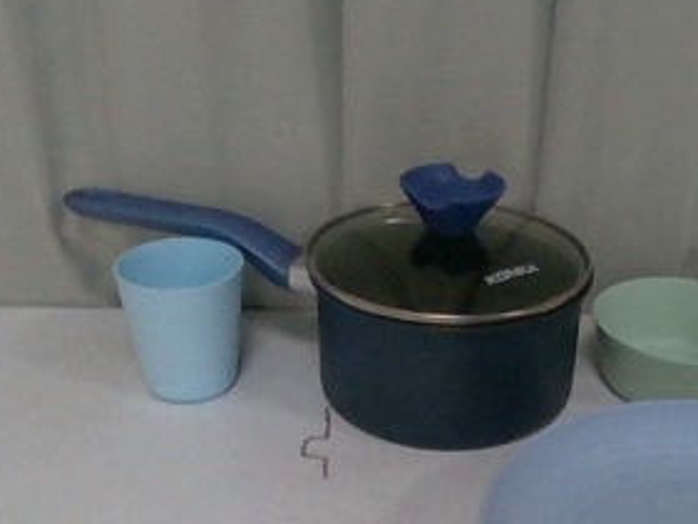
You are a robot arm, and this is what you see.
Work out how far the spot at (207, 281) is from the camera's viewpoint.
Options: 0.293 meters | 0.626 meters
0.626 meters
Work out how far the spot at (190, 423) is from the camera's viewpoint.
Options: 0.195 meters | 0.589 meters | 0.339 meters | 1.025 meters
0.589 meters
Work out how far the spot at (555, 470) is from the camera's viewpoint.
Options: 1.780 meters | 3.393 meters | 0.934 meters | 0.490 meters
0.490 meters
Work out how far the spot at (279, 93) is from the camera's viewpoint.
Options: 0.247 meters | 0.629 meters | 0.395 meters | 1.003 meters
0.629 meters
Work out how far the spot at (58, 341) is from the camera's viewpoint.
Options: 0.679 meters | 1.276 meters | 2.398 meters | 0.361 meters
0.679 meters
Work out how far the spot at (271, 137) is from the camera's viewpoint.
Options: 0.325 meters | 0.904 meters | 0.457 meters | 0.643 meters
0.643 meters
